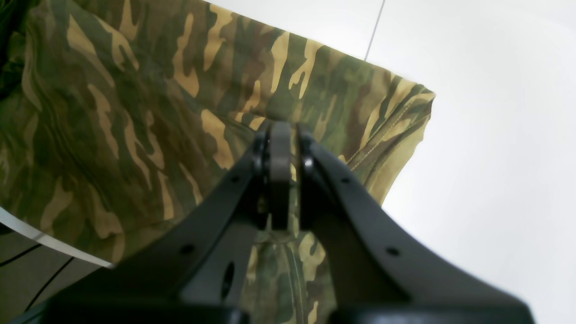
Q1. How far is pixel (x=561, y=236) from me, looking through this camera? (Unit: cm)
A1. 22.0 cm

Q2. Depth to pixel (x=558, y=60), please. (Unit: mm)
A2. 205 mm

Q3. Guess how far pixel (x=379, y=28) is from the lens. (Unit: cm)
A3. 20.7 cm

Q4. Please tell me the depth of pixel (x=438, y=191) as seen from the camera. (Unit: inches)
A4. 8.6 in

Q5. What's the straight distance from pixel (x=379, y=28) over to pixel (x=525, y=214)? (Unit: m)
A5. 0.211 m

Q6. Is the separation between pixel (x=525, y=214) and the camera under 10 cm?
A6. No

